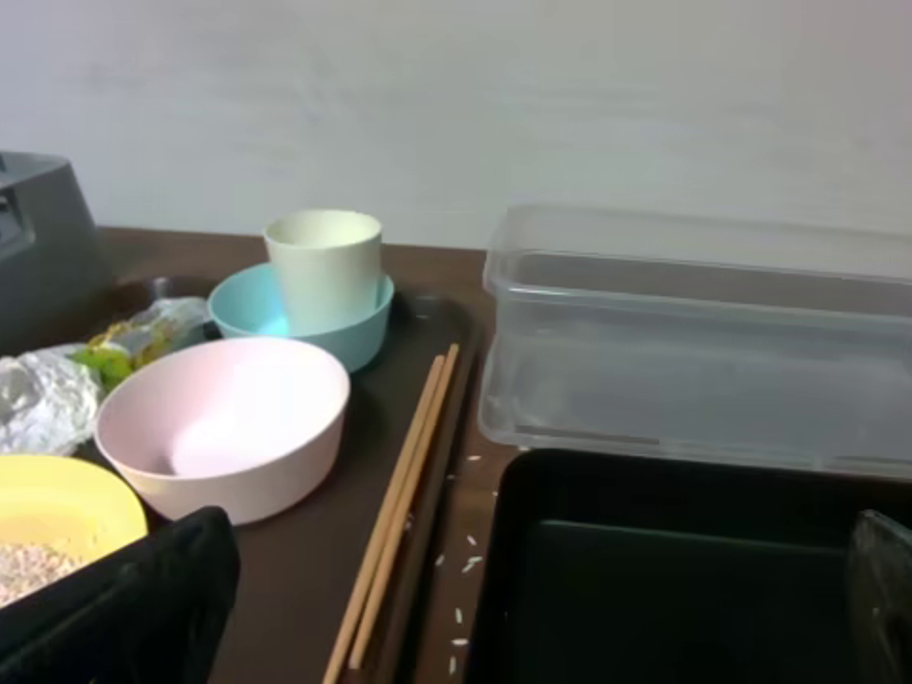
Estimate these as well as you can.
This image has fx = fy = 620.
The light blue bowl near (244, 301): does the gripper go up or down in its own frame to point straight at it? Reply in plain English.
Move down.
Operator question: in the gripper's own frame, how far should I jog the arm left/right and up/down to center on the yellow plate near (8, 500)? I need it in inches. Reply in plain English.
Go 10.1 inches left and 4.9 inches down.
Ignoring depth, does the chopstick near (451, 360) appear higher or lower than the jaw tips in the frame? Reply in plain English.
The chopstick near (451, 360) is higher in the frame.
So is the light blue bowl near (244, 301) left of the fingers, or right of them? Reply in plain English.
For the light blue bowl near (244, 301), it's left.
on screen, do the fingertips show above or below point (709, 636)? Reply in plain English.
The fingertips appear above point (709, 636) in the image.
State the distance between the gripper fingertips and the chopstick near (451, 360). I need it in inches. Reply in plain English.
I'd put it at 13.4 inches.
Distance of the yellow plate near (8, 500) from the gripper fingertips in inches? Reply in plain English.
13.0 inches away.
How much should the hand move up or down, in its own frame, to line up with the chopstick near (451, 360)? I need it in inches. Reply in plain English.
You'd move 4.7 inches down.
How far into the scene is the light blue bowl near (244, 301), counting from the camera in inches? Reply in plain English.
16.7 inches from the camera.
